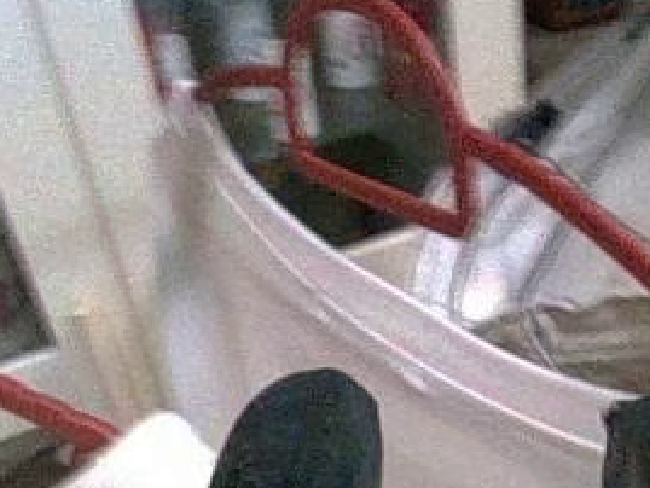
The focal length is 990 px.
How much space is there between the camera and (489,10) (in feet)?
2.55

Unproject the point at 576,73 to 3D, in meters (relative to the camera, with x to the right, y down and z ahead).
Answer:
(0.107, -0.071, 0.417)

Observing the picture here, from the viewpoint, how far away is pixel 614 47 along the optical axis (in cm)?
41.5

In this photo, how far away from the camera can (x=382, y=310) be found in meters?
0.29

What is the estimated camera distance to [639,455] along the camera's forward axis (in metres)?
0.09

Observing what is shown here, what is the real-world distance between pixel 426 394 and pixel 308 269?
6.4 cm

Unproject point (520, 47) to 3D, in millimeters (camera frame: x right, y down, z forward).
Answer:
(158, -156, 797)

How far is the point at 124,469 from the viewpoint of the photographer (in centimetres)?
17.1

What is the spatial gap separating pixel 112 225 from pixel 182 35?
0.19m

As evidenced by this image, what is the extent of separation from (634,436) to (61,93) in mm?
648

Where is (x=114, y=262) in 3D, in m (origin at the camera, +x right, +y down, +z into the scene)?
(-0.155, 0.016, 0.753)

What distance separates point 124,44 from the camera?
0.69m

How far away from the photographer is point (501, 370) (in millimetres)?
258

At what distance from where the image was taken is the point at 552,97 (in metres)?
0.41

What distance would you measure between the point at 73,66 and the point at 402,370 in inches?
18.33

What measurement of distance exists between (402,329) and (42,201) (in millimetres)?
487

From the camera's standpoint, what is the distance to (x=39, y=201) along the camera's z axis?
718 mm
